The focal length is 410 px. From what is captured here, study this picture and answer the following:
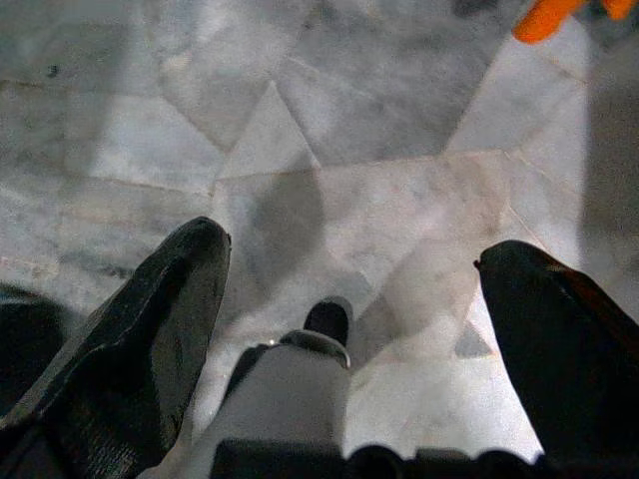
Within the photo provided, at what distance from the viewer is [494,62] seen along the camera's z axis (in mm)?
625

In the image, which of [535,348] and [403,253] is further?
[403,253]

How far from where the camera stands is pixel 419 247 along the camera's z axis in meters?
0.623

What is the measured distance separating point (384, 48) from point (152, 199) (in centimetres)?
44.6

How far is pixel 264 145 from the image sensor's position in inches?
25.84

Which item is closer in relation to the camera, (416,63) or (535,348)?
(535,348)

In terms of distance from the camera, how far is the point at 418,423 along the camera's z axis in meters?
0.603

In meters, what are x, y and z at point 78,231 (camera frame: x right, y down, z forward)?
(-0.400, -0.006, 0.675)

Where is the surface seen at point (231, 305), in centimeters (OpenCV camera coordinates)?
(-13.9, 11.3, 64.6)

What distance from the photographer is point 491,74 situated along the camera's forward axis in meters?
0.625

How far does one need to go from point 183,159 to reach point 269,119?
0.511 feet

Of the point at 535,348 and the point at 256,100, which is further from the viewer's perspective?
the point at 256,100

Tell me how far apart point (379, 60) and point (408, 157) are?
16.2 cm

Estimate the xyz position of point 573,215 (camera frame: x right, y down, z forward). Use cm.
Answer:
(37.7, -2.9, 60.3)

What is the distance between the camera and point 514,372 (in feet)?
0.281

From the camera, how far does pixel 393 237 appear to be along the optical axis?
0.627 meters

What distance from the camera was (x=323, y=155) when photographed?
0.645 m

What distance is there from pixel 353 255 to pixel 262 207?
0.540ft

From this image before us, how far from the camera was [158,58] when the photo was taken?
688mm

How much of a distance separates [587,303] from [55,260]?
30.50 inches

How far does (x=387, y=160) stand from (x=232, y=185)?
25.1 centimetres
